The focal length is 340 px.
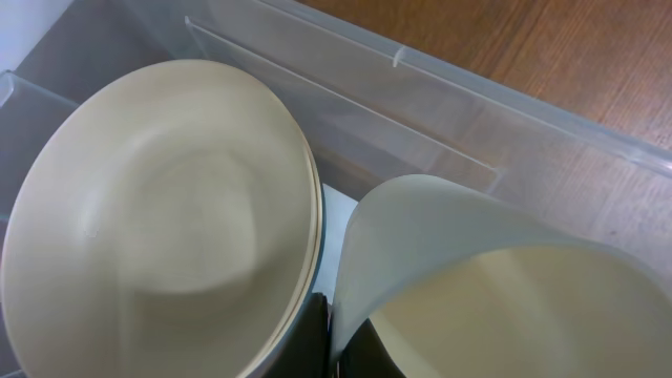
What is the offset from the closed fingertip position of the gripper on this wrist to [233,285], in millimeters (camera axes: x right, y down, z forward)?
(-65, 27, 121)

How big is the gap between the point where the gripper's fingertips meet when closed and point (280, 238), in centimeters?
11.8

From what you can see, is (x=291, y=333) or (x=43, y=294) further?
(x=43, y=294)

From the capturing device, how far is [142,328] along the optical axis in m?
0.215

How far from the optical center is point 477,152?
24.4 cm

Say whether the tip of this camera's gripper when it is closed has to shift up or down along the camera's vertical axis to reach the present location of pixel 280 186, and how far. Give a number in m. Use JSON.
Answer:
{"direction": "up", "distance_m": 0.036}

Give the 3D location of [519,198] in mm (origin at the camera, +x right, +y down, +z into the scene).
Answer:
(125, 6, 232)

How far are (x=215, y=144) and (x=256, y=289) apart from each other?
106 mm

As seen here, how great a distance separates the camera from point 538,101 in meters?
0.244

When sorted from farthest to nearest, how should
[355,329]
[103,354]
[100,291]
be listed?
[100,291] > [103,354] > [355,329]

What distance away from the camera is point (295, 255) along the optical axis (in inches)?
7.32

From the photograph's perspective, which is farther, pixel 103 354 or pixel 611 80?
pixel 611 80

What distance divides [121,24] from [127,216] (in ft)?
0.461

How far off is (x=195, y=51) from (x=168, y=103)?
0.139 feet

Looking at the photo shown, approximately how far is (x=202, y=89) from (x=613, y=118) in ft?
0.924

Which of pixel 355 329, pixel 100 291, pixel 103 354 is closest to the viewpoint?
pixel 355 329

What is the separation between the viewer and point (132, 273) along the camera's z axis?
0.760 feet

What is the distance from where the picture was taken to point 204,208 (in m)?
0.238

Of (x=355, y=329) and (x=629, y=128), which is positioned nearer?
(x=355, y=329)

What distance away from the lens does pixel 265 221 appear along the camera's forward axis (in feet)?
0.721

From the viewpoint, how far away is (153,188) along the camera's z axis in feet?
0.816

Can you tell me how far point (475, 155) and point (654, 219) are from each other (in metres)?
0.116

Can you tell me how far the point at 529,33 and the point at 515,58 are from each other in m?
0.025

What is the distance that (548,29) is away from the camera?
26.0 cm

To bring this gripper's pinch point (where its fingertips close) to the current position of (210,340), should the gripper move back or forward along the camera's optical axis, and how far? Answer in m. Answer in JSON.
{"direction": "forward", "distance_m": 0.105}

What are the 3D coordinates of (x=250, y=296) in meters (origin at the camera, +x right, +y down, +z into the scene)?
(-0.053, 0.065, 0.207)

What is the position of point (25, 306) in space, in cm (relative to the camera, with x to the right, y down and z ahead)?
(-18.3, 6.8, 19.9)
